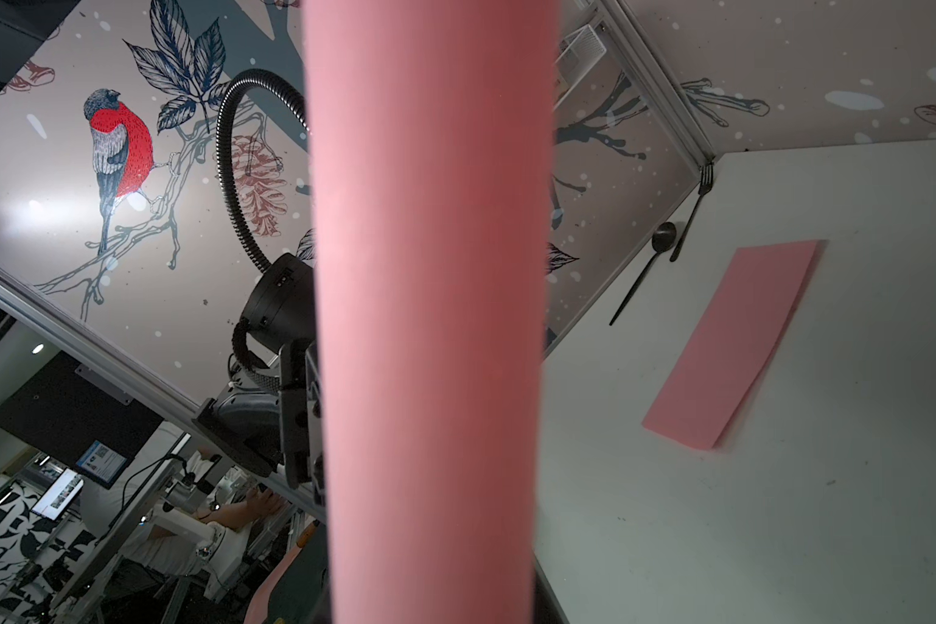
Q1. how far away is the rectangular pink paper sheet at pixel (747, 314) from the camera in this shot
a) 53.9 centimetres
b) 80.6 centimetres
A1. a

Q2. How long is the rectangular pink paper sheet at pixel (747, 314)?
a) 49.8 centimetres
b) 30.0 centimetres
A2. b

